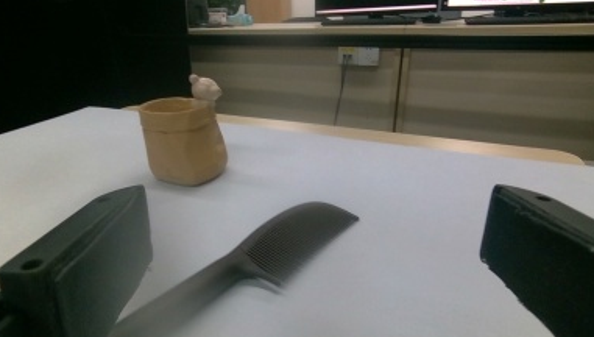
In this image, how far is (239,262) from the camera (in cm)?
22.8

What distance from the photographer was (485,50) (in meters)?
1.286

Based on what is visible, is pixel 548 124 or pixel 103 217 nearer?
pixel 103 217

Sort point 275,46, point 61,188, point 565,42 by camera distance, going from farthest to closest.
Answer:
1. point 275,46
2. point 565,42
3. point 61,188

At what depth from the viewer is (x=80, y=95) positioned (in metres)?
1.371

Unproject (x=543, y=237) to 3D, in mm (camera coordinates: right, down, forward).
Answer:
(52, 15, 72)

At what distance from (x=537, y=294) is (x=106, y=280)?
9.1 centimetres

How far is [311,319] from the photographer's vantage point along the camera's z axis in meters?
0.196

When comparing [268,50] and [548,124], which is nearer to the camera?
[548,124]

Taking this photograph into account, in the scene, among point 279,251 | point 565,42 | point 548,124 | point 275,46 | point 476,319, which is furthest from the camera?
point 275,46

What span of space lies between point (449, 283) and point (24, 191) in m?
0.413

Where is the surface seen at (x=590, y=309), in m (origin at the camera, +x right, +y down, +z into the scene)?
(0.053, 0.026, 0.063)

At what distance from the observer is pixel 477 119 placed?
139.4 centimetres

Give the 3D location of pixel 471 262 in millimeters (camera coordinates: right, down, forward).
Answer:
(119, 64, 233)

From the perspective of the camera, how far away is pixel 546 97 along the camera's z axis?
1270 millimetres

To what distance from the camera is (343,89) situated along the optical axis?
1.558 metres

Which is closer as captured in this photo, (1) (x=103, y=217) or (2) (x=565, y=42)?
(1) (x=103, y=217)

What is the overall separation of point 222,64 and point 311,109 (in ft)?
1.706

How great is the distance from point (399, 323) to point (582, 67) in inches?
56.20

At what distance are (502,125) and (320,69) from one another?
0.786 m

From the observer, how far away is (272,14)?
97.59 inches

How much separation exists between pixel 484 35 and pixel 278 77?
866mm

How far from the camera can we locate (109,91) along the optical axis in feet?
4.787
